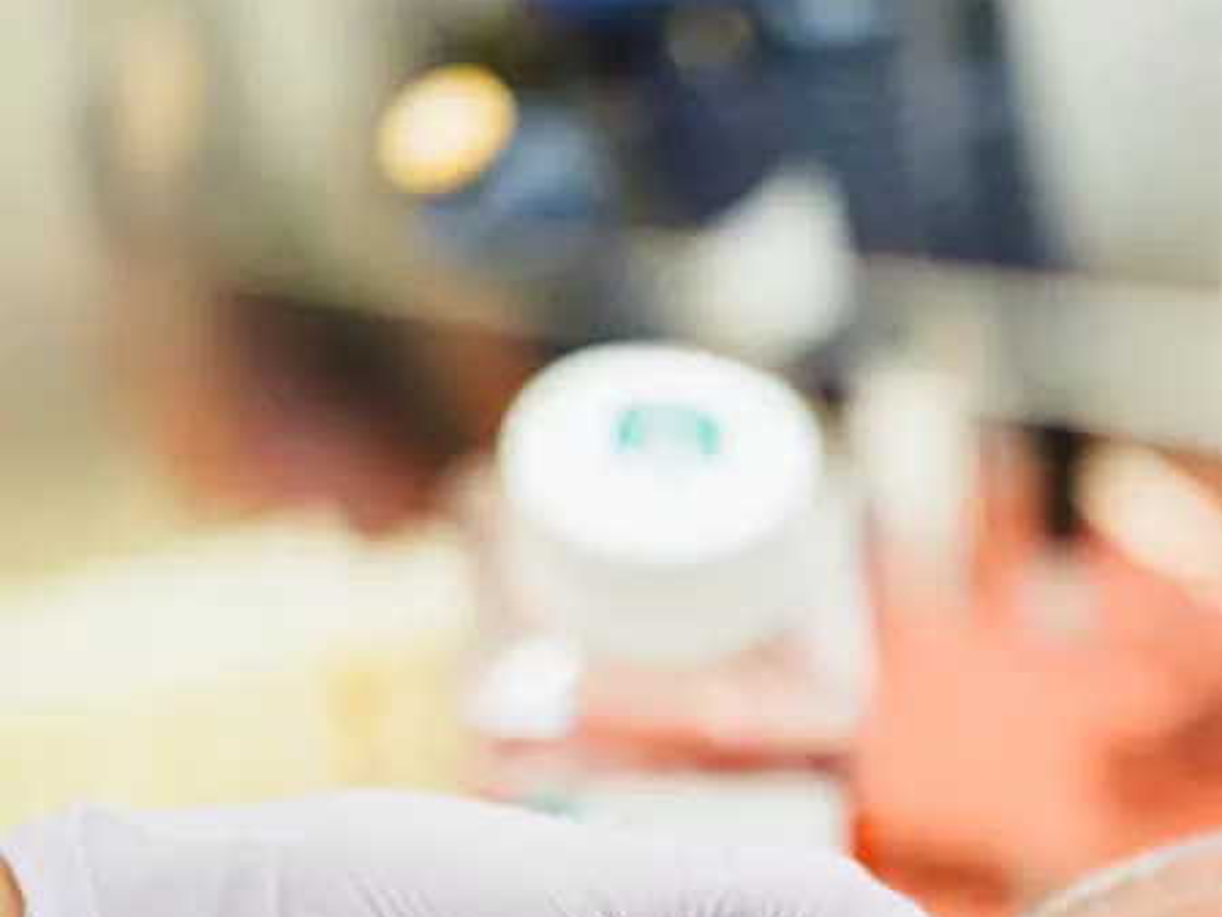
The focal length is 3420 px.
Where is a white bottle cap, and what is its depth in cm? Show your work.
Location: (662, 499)
Endpoints: (540, 374), (782, 627)
Span in the image = sqrt((782 - 540)**2 + (627 - 374)**2) = 350 px
Actual span ~ 6.0 cm
Depth = focal length * actual span / span in the image = 3420 * 6.0 / 350 = 58.6 cm
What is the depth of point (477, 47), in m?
0.72
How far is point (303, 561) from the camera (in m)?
0.63
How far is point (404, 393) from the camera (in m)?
0.75
